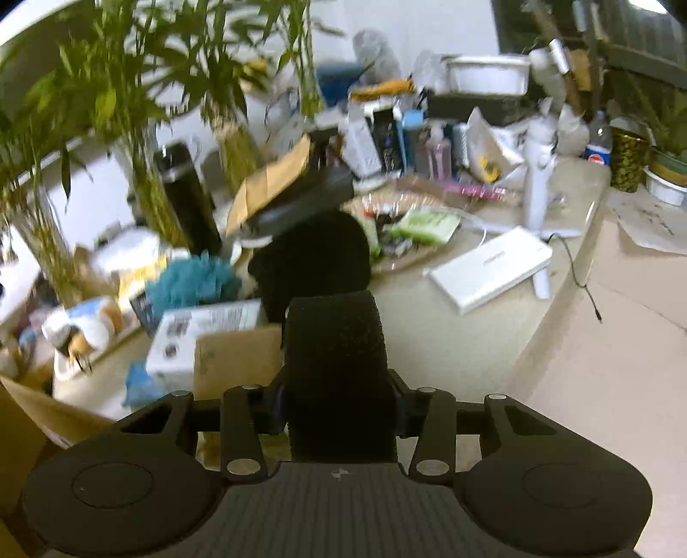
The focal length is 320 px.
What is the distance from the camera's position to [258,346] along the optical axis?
27.3cm

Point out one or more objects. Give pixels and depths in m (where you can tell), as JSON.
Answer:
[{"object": "table", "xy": [451, 335], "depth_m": 0.335}, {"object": "cardboard box", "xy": [26, 421]}, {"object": "flat white box", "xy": [494, 266], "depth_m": 0.360}, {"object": "black foam cylinder", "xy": [337, 365], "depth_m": 0.106}]

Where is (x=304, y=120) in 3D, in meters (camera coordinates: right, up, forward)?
(-0.087, 0.443, 0.714)

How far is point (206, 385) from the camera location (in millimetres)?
267

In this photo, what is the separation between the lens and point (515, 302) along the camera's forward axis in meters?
0.349

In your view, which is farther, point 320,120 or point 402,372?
point 320,120

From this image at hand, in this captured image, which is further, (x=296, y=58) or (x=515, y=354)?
(x=296, y=58)

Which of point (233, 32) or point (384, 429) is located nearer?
point (384, 429)

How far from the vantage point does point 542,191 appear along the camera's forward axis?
1.143ft

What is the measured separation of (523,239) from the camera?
0.374 m

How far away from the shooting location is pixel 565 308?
14.86 inches

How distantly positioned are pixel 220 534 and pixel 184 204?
51.7 cm

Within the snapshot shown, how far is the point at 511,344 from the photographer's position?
0.309m

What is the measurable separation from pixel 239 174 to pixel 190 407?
0.681m

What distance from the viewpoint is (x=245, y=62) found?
55.4cm

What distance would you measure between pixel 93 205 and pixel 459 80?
1171 millimetres

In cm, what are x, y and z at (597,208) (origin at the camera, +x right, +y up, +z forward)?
(56.3, 19.5, 51.4)

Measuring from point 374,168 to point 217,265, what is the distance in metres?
0.466
